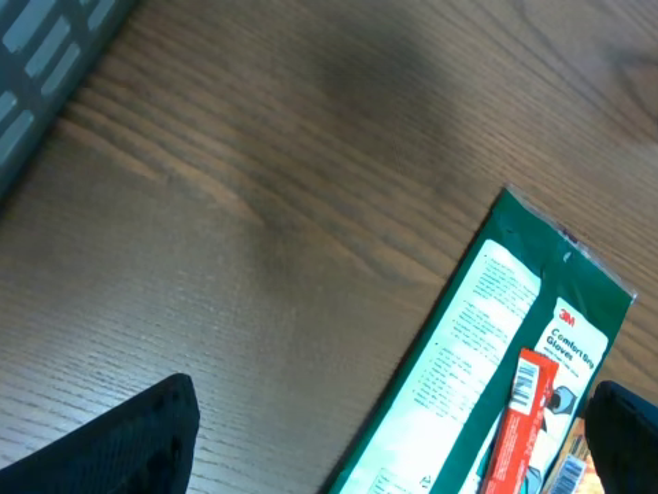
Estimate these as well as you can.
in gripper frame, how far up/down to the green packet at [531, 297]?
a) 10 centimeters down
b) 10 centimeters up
a) 10 centimeters down
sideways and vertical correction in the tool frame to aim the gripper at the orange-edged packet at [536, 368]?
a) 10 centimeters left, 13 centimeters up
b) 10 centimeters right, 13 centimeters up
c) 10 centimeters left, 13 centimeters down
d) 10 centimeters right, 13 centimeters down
d) 10 centimeters right, 13 centimeters down
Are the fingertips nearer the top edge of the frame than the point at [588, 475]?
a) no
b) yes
b) yes
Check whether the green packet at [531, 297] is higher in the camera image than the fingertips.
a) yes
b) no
a) yes
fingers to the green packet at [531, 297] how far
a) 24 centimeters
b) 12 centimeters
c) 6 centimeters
a) 24 centimeters
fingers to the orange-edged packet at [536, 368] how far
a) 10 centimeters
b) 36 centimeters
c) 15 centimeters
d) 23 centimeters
d) 23 centimeters
